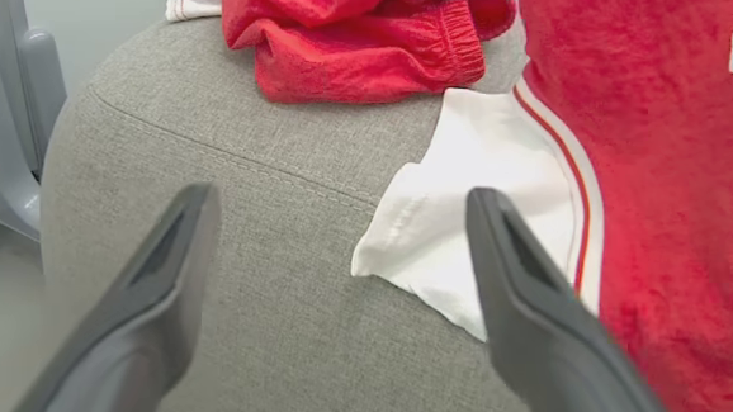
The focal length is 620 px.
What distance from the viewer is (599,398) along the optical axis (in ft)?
0.256

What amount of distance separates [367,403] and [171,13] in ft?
0.934

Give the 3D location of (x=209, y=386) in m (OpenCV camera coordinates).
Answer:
(-0.096, 0.111, 0.370)

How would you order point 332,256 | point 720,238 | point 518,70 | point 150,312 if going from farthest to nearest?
point 518,70 → point 332,256 → point 720,238 → point 150,312

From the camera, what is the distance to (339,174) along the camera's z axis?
31.4cm

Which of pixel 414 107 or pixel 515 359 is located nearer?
pixel 515 359

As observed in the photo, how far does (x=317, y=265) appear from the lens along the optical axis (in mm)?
309

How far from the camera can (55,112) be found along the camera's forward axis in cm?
65.7

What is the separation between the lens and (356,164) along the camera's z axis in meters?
0.315

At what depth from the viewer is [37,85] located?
625mm

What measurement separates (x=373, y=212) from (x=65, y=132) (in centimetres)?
20.6

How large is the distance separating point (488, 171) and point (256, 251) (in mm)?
124

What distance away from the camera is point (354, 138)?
0.323 metres

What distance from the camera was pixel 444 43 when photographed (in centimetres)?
33.0

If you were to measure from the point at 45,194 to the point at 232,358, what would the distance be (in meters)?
0.170

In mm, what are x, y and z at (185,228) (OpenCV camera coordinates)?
(-30, 4, 99)

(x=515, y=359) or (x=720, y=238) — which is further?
(x=720, y=238)

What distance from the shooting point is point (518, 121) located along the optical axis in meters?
0.309

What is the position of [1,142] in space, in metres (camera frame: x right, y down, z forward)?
(-0.373, -0.066, 0.602)

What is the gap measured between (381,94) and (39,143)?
49.2 centimetres

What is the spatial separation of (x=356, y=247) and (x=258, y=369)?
10.2cm

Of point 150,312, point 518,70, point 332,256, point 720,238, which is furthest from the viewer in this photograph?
point 518,70

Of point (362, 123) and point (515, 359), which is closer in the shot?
point (515, 359)
